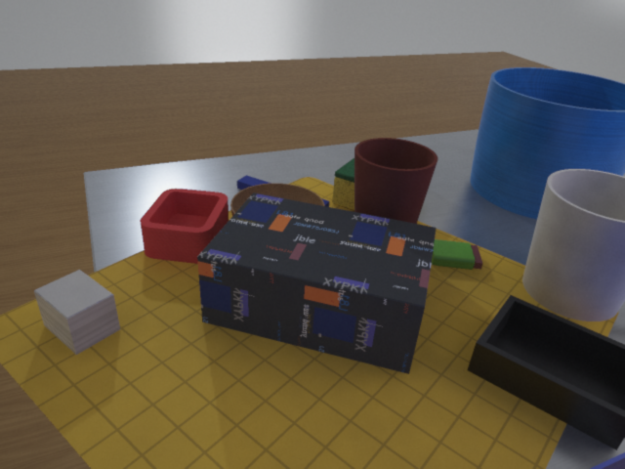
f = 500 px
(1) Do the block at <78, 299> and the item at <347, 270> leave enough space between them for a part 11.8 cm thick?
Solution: no
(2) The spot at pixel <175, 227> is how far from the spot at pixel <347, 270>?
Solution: ~17.2 cm
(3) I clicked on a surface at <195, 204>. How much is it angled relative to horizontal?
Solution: ~90 degrees
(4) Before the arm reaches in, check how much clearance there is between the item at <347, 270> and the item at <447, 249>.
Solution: ~3.7 cm
